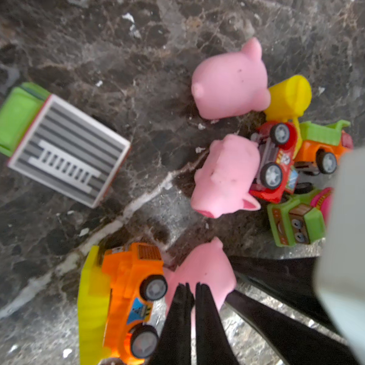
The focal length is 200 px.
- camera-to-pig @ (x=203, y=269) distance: 114 mm
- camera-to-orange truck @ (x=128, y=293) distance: 93 mm
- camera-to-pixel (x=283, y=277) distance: 102 mm
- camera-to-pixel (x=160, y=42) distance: 111 mm
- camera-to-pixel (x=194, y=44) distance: 117 mm
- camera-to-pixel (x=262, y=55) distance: 131 mm
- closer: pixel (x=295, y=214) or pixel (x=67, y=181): pixel (x=67, y=181)
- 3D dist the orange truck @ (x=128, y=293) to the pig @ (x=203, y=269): 41 mm
